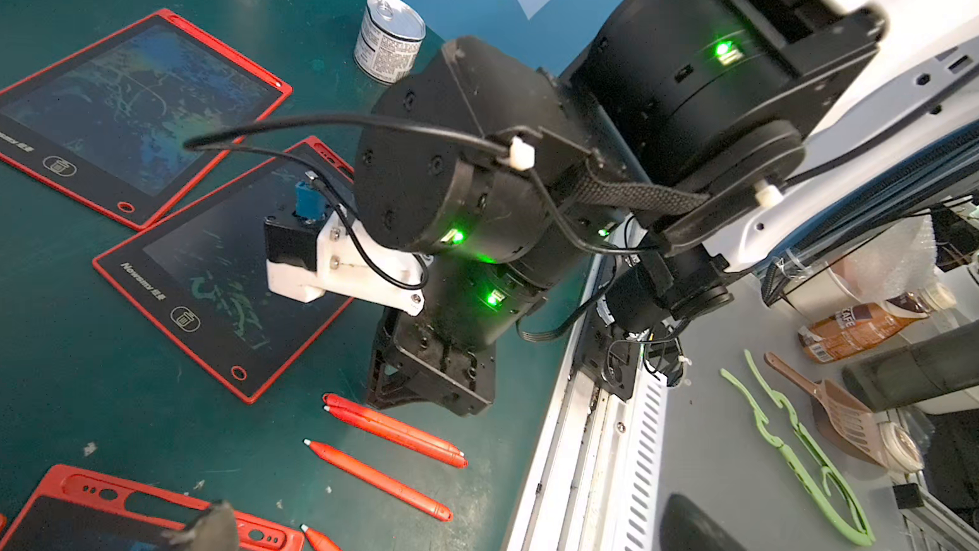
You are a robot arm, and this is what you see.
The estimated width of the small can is 6.8 cm.
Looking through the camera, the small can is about 47.6 cm away.
